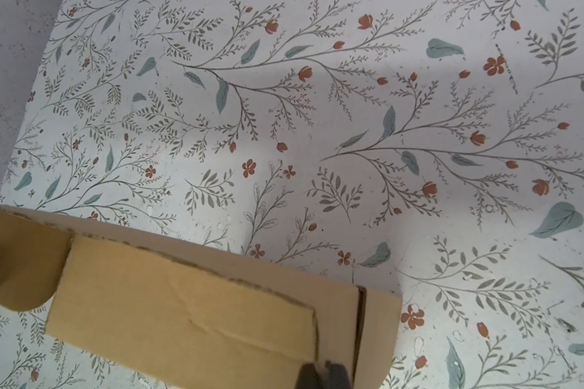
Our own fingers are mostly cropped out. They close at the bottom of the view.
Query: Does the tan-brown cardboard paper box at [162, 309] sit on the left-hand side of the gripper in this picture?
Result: Yes
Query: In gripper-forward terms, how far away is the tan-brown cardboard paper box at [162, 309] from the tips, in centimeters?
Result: The tan-brown cardboard paper box at [162, 309] is 4 centimeters ahead.
